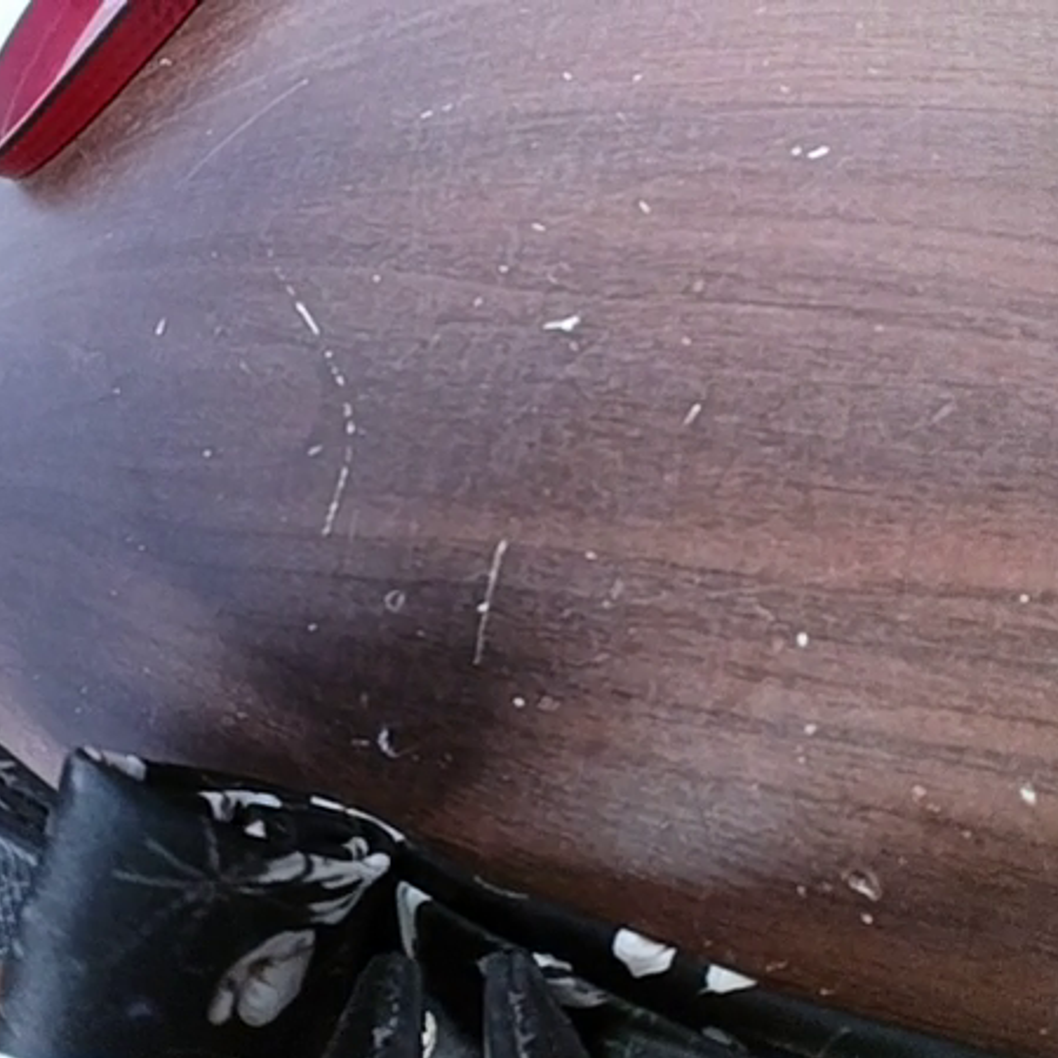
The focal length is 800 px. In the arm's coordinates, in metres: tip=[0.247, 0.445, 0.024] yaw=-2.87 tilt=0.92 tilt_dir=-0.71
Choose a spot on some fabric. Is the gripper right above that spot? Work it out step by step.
Fabric: pixel (236, 946)
Spot straight below the gripper: (458, 987)
Error right in the picture ≈ -0.006 m
Error up in the picture ≈ 0.009 m
Picture right, in the arm's axes = (cos(yaw), sin(yaw)) = (cos(-2.87), sin(-2.87)) = (-0.963, -0.268)
Picture up, in the arm's axes = (-sin(yaw), cos(yaw)) = (0.268, -0.963)
Move = error right × picture right + error up × picture up = -0.006 × (-0.963, -0.268) + 0.009 × (0.268, -0.963) = (0.008, -0.007) m
Target = tip + move = (0.247, 0.445) + (0.008, -0.007) = (0.255, 0.438) m
Length of the move = √(0.008² + (-0.007)²) = 0.011 m
Lined up (within 0.02 m)? 0.011 < 0.02, so yes
